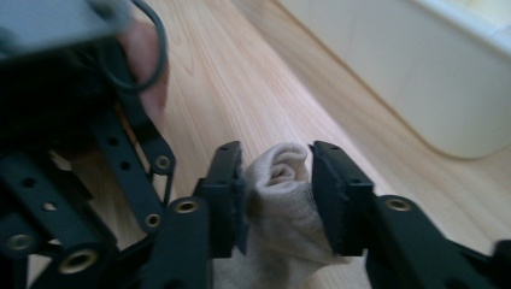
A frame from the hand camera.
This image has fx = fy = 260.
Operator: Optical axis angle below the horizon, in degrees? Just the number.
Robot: 55
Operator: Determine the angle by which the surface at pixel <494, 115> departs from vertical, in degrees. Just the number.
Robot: 9
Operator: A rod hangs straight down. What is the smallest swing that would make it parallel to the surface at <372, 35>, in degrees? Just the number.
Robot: 4
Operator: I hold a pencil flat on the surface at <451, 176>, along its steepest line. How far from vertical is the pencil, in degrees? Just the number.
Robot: 90
